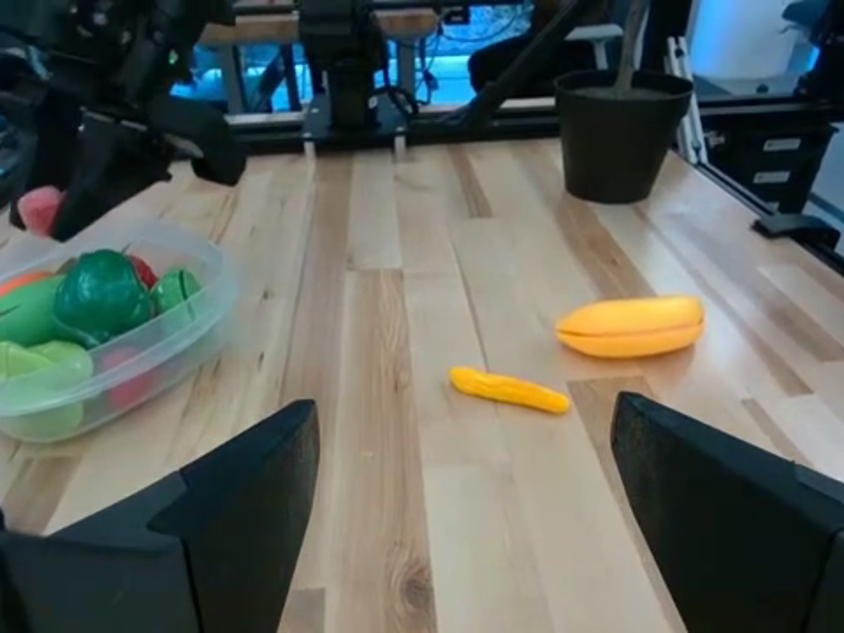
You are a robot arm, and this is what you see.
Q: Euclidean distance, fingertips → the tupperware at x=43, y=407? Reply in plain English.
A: roughly 24.9 centimeters
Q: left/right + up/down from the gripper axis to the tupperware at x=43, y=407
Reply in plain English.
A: Move 18.7 centimeters to the left and 7.6 centimeters down.
